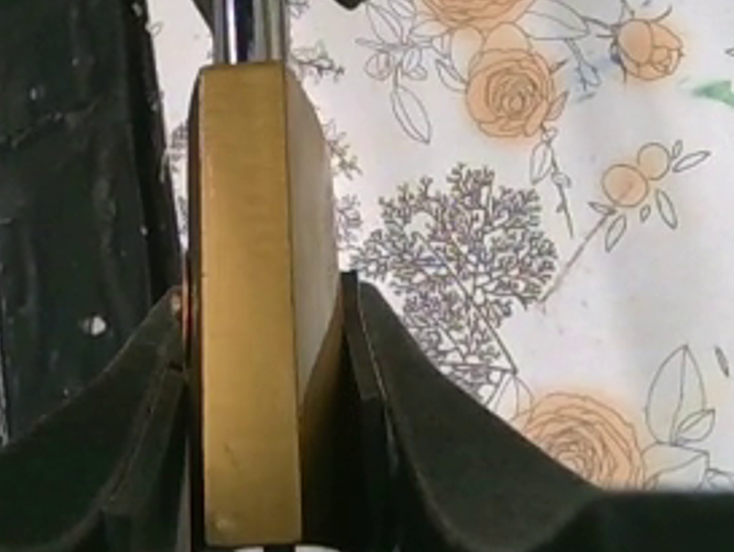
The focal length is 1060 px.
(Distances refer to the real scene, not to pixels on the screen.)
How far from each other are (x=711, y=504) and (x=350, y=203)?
0.946 ft

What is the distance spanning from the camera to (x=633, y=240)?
0.293 m

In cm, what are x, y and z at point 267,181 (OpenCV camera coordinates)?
(-0.9, -0.9, 9.9)

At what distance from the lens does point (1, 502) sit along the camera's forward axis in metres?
0.074

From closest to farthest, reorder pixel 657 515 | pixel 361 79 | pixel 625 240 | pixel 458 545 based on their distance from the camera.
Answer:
pixel 657 515, pixel 458 545, pixel 625 240, pixel 361 79

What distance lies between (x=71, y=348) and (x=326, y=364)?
0.870 ft

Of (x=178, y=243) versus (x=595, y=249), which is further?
(x=178, y=243)

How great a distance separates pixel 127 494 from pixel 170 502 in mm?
23

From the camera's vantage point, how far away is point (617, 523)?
4.1cm

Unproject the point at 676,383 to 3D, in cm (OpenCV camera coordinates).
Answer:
(8.0, 2.7, 28.6)

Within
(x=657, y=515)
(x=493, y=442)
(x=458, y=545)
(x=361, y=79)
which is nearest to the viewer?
(x=657, y=515)

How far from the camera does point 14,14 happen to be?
378mm

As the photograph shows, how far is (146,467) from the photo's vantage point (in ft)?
0.295

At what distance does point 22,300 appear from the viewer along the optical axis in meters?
0.363

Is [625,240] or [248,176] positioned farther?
[625,240]

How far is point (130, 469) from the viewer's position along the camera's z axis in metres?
0.085

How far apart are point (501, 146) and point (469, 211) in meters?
0.021

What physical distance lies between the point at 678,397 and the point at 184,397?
0.655 feet

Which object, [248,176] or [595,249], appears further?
[595,249]

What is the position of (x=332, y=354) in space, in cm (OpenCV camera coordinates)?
(-0.4, 0.8, 11.1)

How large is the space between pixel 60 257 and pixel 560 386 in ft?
0.572

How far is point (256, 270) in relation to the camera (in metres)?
0.097

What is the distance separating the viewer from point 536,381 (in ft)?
0.980
